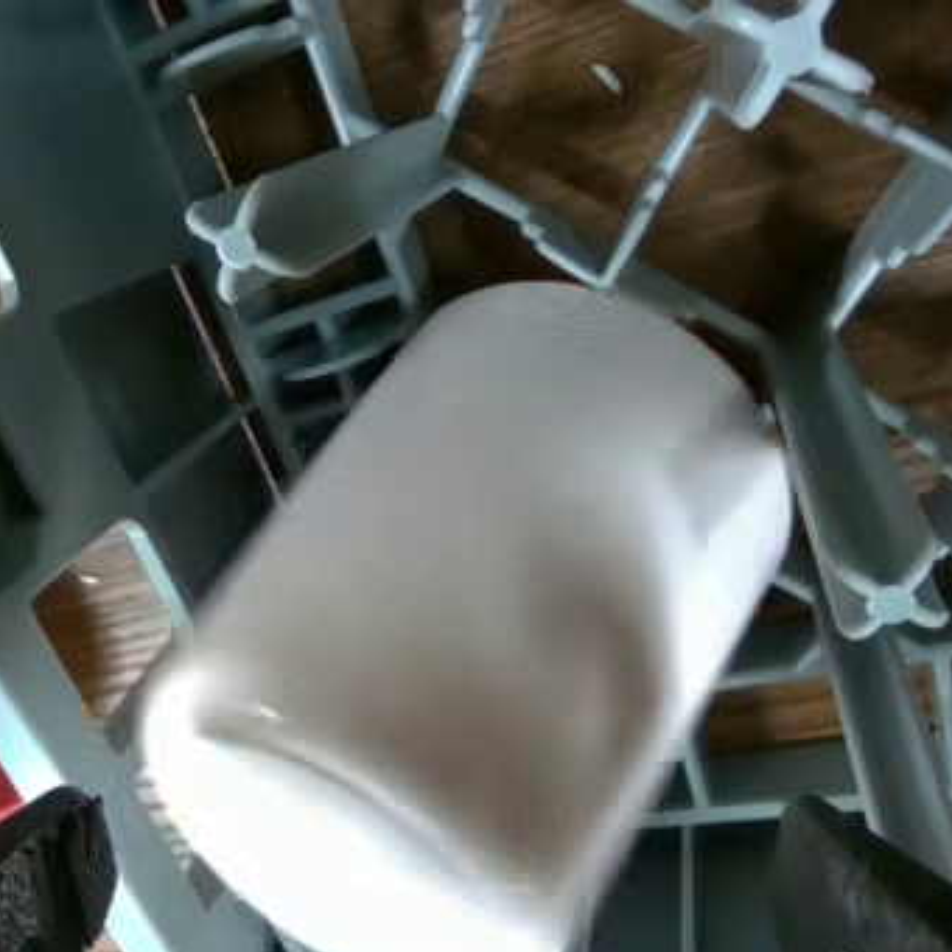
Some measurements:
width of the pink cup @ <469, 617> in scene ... 6.3cm
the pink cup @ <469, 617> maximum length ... 10.1cm
